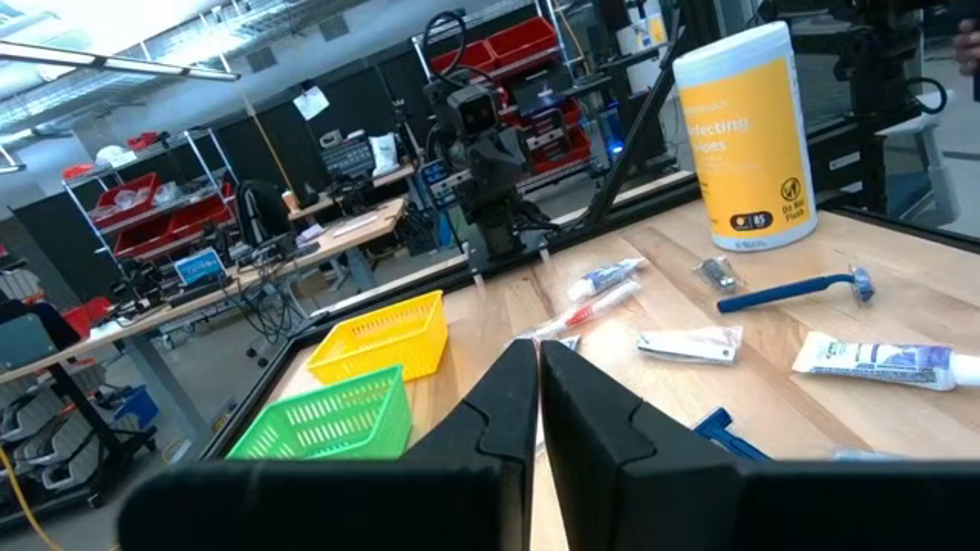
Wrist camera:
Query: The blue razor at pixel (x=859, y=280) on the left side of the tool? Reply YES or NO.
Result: NO.
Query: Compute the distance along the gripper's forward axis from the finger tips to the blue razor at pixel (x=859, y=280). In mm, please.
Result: ~265 mm.
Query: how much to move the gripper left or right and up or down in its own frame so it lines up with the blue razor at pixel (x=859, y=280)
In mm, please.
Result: 274 mm to the right / 76 mm down.
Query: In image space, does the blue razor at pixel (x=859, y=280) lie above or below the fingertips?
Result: Above.
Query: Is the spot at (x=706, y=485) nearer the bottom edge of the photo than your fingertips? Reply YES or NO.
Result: YES.
